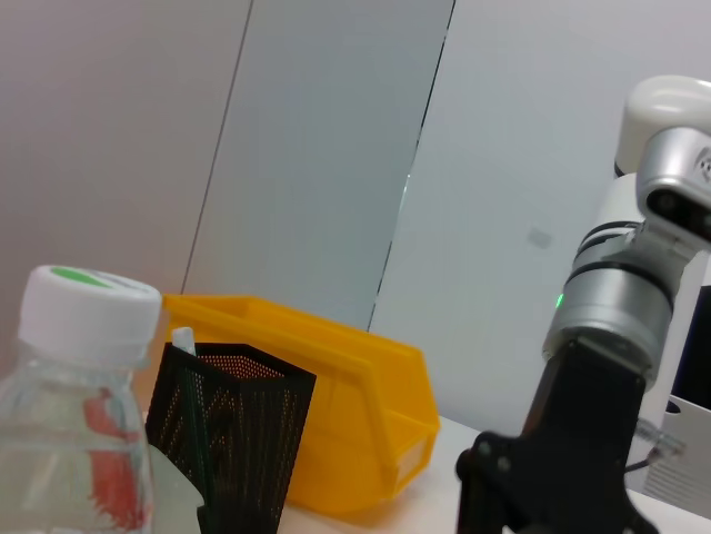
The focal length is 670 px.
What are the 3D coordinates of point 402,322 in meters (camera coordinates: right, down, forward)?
(0.080, 0.076, 0.986)

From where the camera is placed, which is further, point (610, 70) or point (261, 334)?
point (610, 70)

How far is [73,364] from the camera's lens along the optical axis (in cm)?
16.4

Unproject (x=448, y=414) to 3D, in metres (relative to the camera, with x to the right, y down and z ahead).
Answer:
(0.141, 0.204, 0.957)

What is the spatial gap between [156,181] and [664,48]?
0.672m

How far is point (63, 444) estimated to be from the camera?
0.167 meters

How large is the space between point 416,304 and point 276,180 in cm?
35.0

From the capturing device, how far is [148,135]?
548 millimetres

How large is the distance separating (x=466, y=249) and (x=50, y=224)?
23.57 inches

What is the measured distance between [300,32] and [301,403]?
0.410 metres

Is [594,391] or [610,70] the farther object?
[610,70]

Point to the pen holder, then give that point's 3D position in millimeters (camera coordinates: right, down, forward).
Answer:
(228, 434), at (-69, 95, 394)

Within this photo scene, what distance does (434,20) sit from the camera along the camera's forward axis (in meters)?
0.931

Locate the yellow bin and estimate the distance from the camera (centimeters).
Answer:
[333, 411], 49.1 centimeters

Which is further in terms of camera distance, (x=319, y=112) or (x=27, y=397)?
(x=319, y=112)

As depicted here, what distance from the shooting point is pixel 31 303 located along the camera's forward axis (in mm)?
164

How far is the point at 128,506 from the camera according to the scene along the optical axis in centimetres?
17.7

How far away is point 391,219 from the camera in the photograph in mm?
976

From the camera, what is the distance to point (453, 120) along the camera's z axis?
0.964 metres
